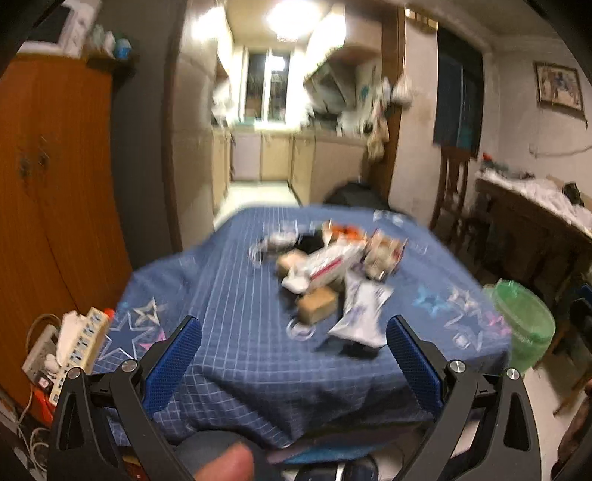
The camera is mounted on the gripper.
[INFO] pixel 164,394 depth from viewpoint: 6.4 cm.
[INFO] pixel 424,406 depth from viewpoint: 6.1 cm.
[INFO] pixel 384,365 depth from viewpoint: 25.9 cm.
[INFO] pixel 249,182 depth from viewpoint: 337.3 cm.
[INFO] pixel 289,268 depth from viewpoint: 39.0 cm.
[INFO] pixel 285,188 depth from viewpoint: 314.7 cm.
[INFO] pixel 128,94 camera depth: 61.3 cm.
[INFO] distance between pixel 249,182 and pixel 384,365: 338.5 cm.
